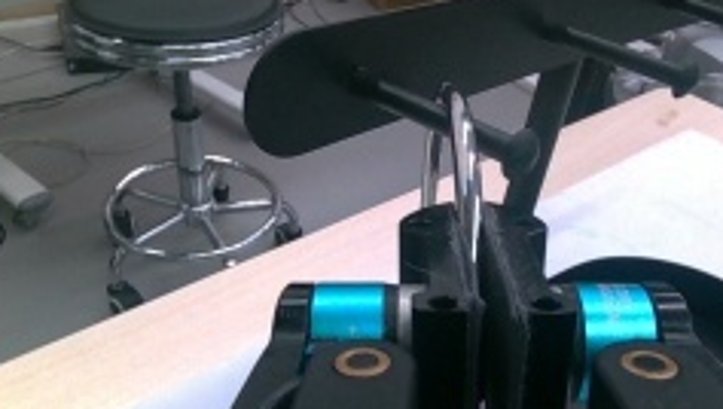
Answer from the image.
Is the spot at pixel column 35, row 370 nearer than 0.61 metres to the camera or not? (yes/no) Yes
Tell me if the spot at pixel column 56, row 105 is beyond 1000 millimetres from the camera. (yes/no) Yes
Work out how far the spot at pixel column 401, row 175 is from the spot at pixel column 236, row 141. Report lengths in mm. 428 millimetres
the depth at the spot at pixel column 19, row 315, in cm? 118.1 centimetres
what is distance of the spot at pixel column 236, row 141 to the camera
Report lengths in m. 1.726 metres
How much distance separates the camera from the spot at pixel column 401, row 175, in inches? 65.9 inches
